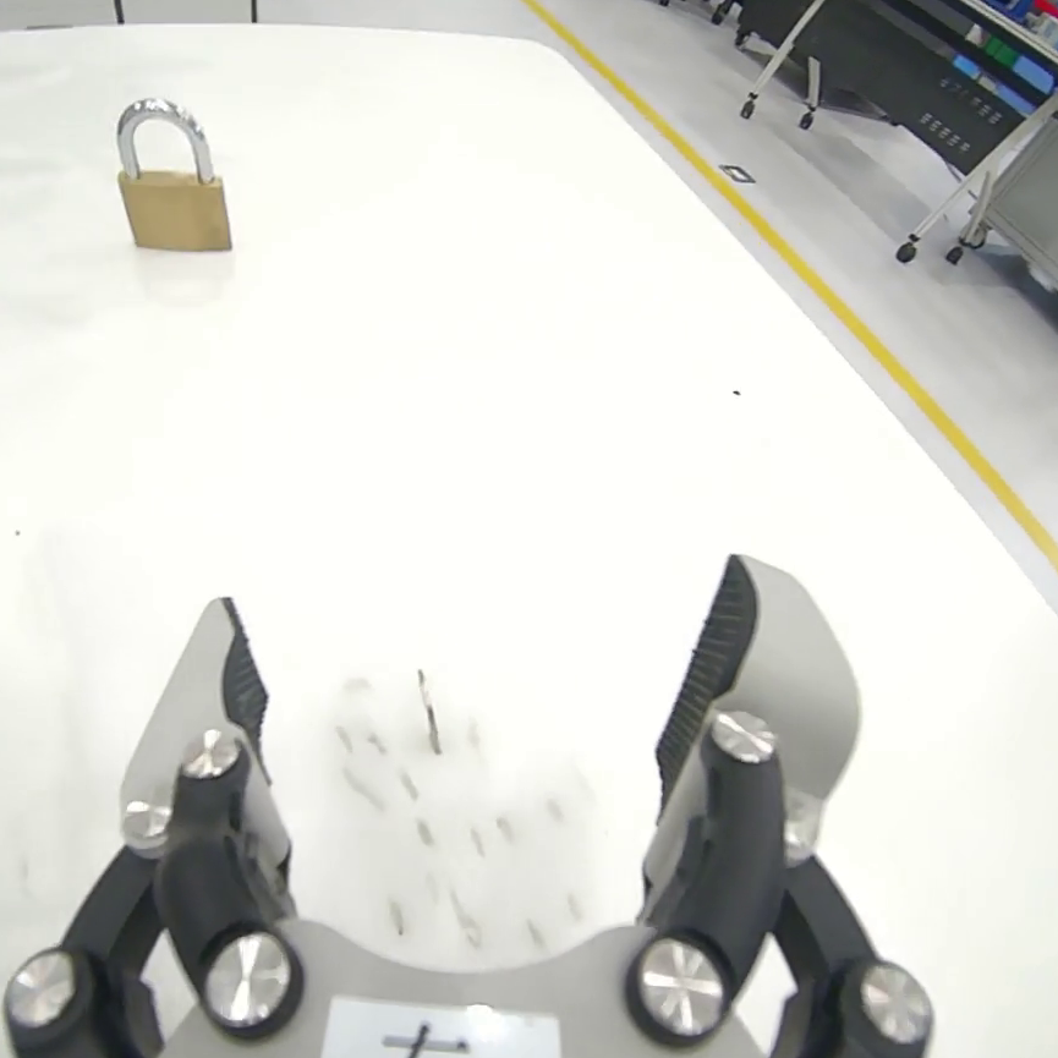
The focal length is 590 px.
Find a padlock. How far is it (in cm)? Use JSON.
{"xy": [174, 208], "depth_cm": 26.5}
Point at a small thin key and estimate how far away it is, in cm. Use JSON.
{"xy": [428, 708], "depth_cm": 19.0}
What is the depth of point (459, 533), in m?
0.226
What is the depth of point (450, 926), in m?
0.161
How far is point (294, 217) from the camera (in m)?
0.306
